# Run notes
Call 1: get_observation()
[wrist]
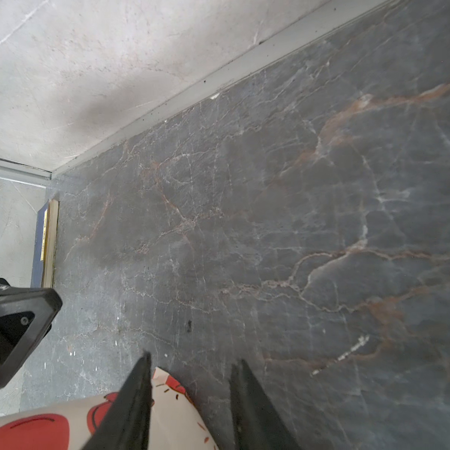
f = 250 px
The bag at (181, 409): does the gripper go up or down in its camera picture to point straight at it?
Down

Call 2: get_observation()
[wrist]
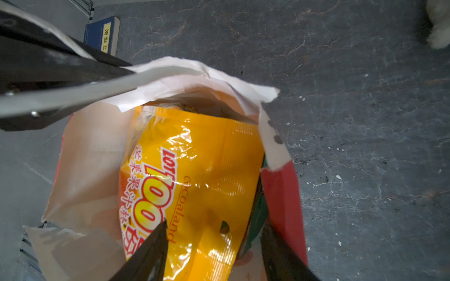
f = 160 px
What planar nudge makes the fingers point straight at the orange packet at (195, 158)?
Left by 1.3 cm and up by 2.8 cm

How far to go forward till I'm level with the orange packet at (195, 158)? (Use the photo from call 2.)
About 3.0 cm

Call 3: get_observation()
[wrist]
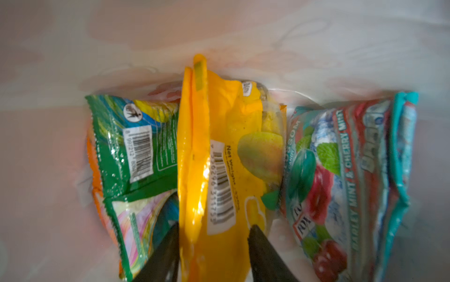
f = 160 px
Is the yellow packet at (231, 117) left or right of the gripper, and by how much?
Right by 1.2 cm

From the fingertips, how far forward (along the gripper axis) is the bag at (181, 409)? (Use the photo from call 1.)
About 3.5 cm

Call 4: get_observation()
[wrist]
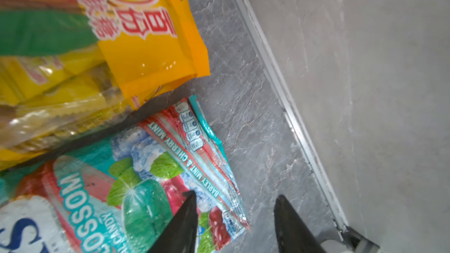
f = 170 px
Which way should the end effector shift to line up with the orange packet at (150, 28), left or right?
Left

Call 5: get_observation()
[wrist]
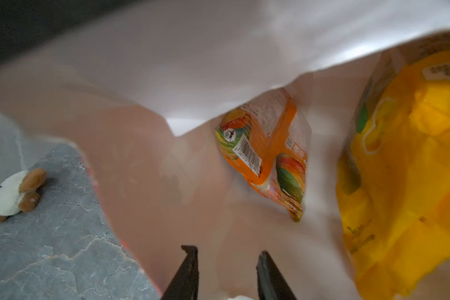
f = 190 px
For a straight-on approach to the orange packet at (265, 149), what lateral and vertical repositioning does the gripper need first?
Right by 3.9 cm and up by 0.4 cm

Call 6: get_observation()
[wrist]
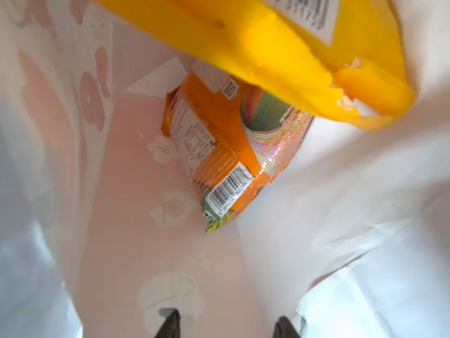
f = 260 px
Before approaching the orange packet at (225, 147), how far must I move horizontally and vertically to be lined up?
Right by 0.1 cm and up by 1.8 cm

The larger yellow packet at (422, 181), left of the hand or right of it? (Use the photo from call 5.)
Right

